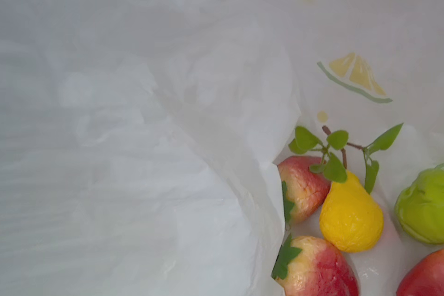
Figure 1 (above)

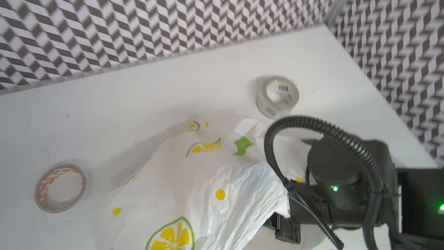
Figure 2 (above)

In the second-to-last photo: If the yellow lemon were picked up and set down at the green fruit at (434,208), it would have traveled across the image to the right.
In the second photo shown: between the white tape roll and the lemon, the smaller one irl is the lemon.
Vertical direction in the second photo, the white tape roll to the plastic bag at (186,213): down.
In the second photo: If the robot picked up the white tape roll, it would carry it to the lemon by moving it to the left in the frame.
